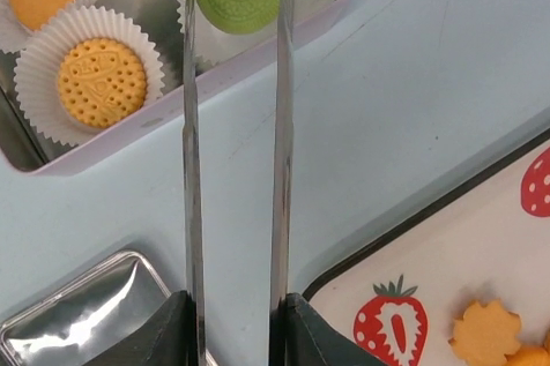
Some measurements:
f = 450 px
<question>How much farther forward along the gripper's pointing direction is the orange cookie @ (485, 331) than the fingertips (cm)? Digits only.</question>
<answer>4.8</answer>
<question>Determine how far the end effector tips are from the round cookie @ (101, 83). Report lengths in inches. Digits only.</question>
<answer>6.4</answer>
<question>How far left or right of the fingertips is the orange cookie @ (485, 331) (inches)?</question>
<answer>right: 5.8</answer>
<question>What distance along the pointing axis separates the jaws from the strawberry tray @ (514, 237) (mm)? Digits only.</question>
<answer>95</answer>
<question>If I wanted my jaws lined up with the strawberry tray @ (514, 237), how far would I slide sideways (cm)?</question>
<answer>right: 16.7</answer>
